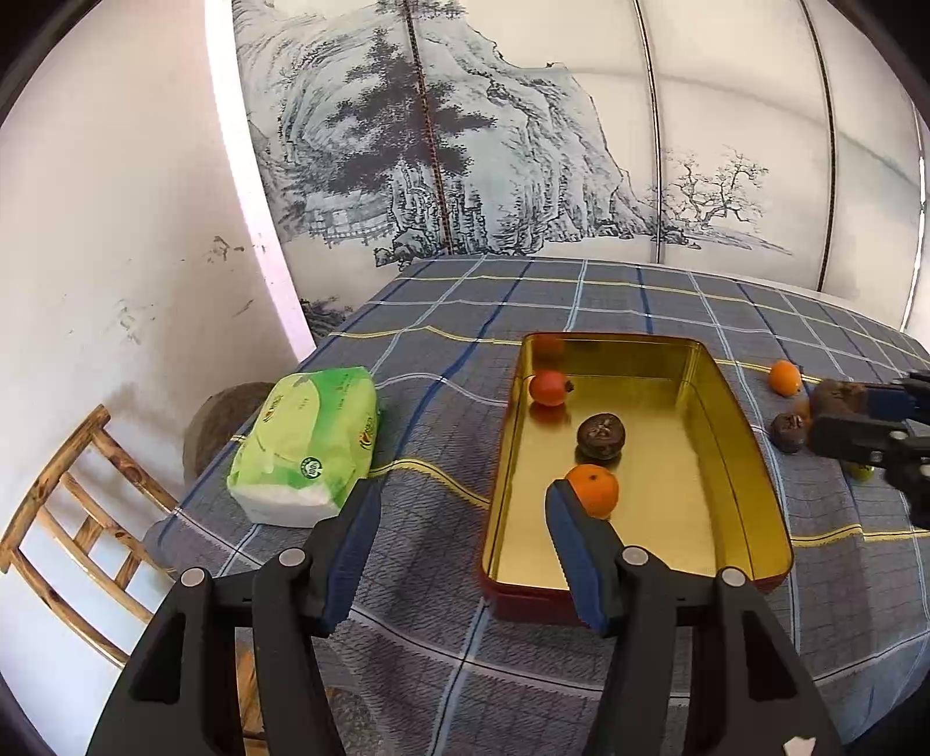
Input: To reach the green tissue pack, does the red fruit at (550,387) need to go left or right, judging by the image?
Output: Left
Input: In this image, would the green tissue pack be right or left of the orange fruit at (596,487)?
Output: Left
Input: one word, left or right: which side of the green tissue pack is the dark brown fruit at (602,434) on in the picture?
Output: Right
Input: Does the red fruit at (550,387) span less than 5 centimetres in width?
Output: Yep
